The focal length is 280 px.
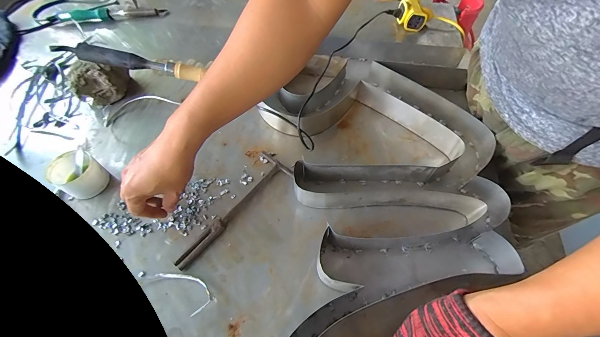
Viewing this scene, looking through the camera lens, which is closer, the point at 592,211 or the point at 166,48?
the point at 592,211

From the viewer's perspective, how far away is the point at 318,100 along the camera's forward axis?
22.61 inches

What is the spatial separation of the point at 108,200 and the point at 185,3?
632mm

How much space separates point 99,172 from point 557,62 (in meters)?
0.615

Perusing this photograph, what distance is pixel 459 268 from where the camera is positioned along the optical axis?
15.47 inches

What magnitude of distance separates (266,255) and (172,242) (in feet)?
0.481

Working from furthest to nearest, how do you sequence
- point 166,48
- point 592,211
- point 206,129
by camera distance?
point 166,48 > point 592,211 > point 206,129

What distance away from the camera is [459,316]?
0.272m

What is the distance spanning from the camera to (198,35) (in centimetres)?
72.6

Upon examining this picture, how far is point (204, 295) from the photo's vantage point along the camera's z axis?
37.8 centimetres

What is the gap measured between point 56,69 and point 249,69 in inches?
23.62

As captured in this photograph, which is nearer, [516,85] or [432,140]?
[516,85]

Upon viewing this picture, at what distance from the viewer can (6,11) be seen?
2.472 feet

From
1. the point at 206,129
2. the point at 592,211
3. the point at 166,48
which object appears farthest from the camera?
the point at 166,48

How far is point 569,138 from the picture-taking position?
37.7 cm

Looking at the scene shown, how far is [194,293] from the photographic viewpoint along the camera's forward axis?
38.1 cm

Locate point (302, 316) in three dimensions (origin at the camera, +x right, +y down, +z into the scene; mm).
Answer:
(3, 193, 360)

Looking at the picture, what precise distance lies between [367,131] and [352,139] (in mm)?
35

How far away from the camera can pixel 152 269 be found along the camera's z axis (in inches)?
15.80

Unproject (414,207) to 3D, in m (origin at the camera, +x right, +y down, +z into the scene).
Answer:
(0.182, 0.062, 0.440)

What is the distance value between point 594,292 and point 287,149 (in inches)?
16.35

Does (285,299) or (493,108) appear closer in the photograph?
(285,299)

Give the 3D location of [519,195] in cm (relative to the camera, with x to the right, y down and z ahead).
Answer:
(36.2, 4.4, 45.6)
